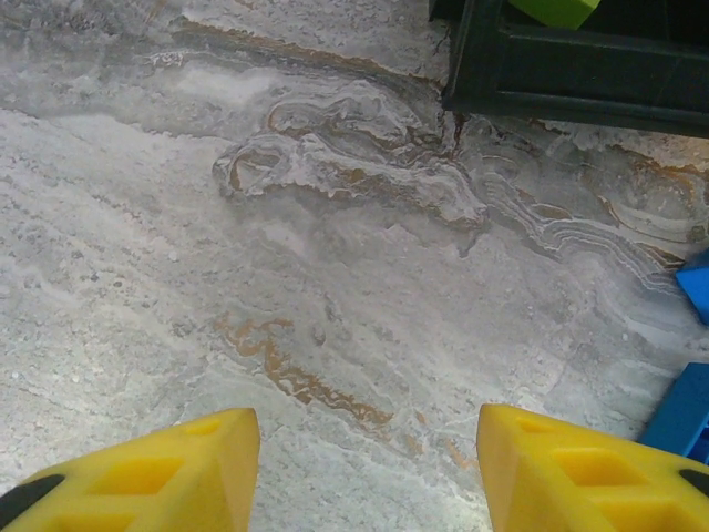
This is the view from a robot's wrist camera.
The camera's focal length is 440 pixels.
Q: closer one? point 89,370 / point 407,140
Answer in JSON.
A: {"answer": "point 89,370"}
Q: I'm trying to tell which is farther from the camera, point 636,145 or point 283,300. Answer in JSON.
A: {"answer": "point 636,145"}
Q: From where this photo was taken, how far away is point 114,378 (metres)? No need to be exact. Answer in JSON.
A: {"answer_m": 0.15}
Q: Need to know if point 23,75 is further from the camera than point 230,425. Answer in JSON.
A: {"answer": true}
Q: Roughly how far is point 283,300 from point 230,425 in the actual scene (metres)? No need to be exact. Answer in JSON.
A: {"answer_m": 0.08}
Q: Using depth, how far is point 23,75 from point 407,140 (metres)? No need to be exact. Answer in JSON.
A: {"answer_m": 0.15}
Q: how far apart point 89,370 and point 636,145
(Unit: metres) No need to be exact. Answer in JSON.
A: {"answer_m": 0.23}
